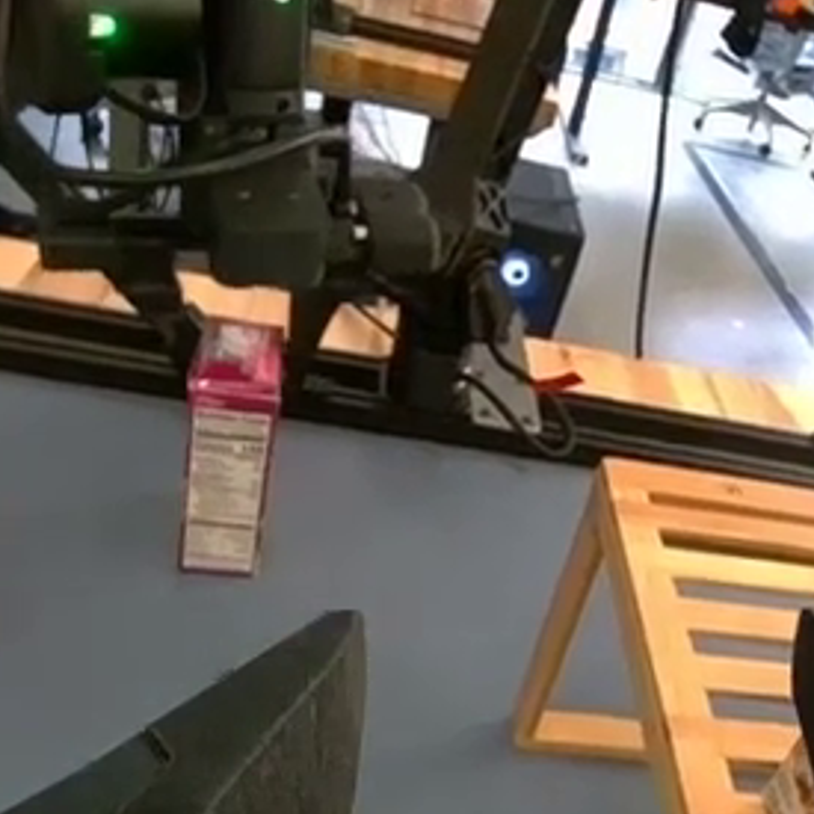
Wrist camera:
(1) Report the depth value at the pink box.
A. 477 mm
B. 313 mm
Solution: A.
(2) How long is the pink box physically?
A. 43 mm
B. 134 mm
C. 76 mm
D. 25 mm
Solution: B.
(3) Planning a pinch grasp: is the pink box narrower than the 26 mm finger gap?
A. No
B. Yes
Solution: A.
